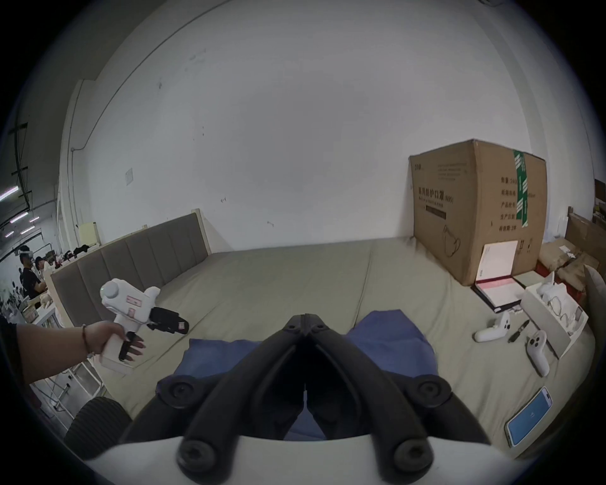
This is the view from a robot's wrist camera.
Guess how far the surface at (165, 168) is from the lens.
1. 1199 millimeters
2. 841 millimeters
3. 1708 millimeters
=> 1
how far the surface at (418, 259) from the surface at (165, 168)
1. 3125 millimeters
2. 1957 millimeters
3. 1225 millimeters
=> 2
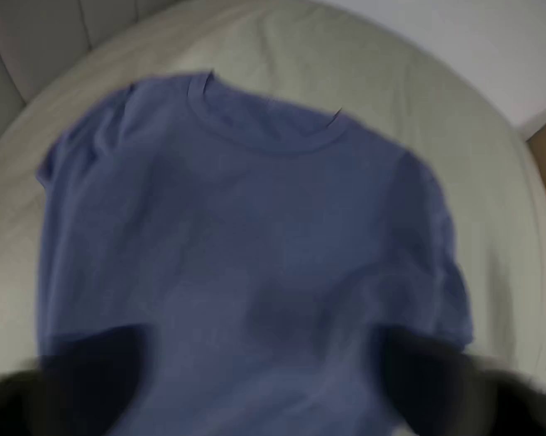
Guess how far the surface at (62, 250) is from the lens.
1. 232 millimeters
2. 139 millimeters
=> 2
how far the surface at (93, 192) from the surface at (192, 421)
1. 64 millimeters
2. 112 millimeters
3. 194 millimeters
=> 3
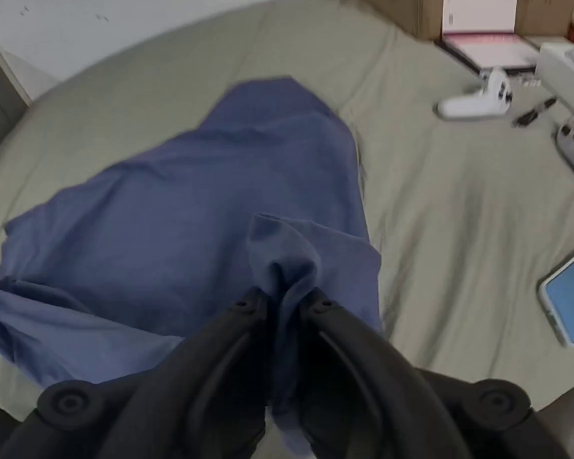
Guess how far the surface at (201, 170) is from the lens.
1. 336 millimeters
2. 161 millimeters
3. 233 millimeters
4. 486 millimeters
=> 1
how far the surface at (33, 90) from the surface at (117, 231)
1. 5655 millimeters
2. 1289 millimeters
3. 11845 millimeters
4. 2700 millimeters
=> 2
